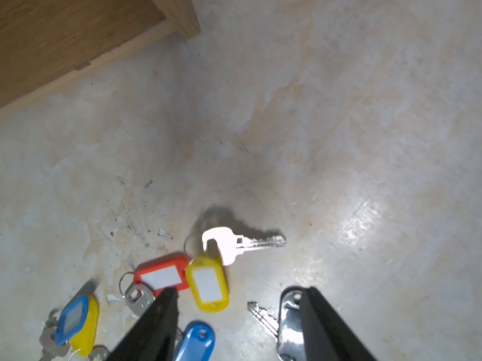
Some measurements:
Does the direction the gripper faces take it within 3cm of the small silver metal key near (x=232, y=243)? Answer yes or no. Answer: yes
how far left-right is the red-tagged key near (x=162, y=273) relative to the hand
Reply in plain English. Answer: Should be 4.9cm to the left.
If the jaws kept going straight ahead, would they pass within 4.6cm of the yellow-tagged key near (x=204, y=271)? Answer yes or no. Answer: yes
Please estimate how far the red-tagged key near (x=162, y=273) lies ahead of the gripper tips along its pointing axis. Reply in plain English. Answer: Roughly 5.0cm.
How far should I advance the hand so its fingertips are level with the small silver metal key near (x=232, y=243)? Reply in plain English. Answer: Something like 5.1cm.
In the direction the fingers point, how far is the yellow-tagged key near (x=204, y=271) ahead of the jaws? Reply in plain English. Answer: That'd be 3.5cm.
